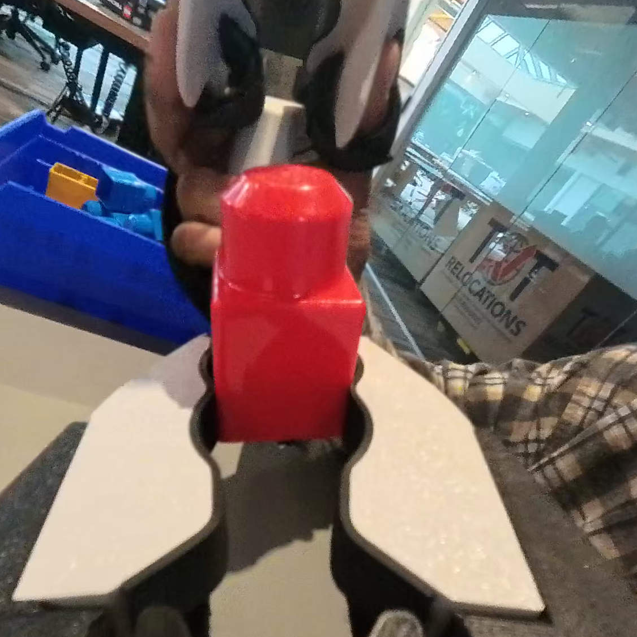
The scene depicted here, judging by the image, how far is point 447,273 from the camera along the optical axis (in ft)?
10.767

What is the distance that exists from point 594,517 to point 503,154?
10.164 feet

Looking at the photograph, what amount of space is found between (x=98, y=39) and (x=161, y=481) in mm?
1764

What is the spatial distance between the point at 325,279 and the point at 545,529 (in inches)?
2.33

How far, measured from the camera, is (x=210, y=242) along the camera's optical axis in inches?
7.53

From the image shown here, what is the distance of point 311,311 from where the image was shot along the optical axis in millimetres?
95

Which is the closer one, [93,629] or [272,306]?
[93,629]

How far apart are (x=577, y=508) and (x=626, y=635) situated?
0.360 meters

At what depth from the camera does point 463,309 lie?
3.024m

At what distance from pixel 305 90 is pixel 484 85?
3762mm

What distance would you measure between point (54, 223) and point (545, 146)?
2947 mm

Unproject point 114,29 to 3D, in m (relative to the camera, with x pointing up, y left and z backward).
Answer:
(0.826, 0.605, -1.409)

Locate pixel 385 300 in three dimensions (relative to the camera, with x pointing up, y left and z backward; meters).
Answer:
(0.100, -0.469, -3.408)

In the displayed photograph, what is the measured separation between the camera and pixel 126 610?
56 mm

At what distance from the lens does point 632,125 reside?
2.354 meters

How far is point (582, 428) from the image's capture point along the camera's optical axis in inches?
15.22

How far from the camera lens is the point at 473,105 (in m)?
3.524

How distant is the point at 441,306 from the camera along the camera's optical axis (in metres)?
3.237

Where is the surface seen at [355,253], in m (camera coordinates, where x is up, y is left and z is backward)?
(0.029, -0.016, -0.225)
